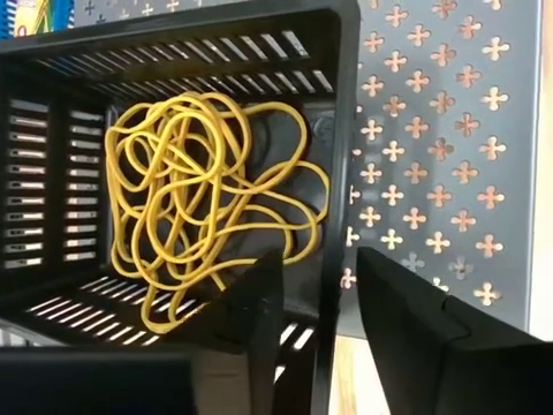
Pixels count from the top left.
hand lateral shift for the black bin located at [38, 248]:
5 in to the left
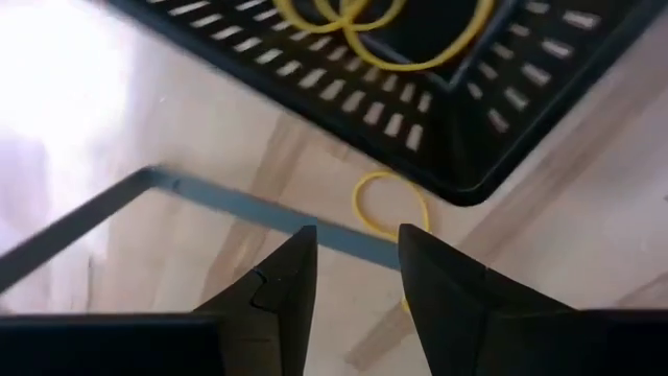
hand lateral shift for the black bin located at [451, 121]:
1 in to the right
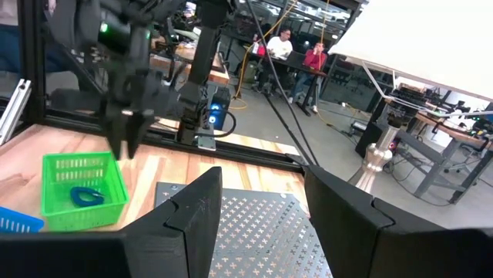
hand lateral shift for the blue bin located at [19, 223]:
12 in to the left
